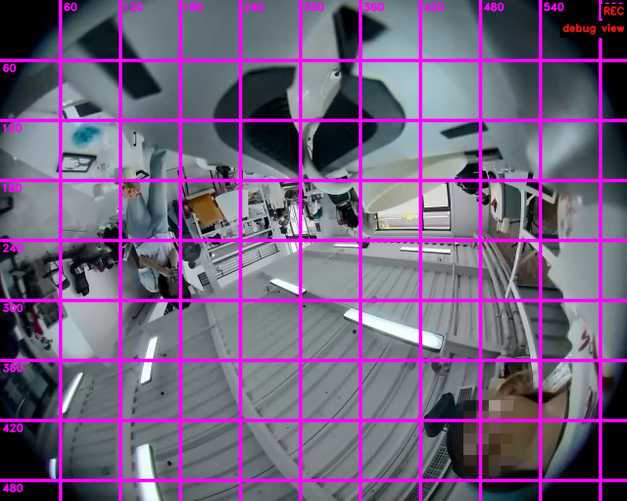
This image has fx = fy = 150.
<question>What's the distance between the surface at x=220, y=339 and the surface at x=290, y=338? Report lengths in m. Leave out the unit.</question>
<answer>1.35</answer>
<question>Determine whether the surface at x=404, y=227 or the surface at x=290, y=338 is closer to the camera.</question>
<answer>surface at x=290, y=338</answer>
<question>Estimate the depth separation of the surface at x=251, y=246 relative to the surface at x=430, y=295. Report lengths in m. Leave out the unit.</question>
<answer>2.25</answer>
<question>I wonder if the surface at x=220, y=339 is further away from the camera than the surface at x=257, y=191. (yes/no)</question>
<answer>No</answer>
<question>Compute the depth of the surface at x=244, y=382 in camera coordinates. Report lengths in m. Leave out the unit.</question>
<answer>1.49</answer>
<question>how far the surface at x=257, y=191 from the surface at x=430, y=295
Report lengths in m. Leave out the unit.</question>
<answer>5.03</answer>
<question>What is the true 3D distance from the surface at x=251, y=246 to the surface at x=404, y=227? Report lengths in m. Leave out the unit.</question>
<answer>5.34</answer>
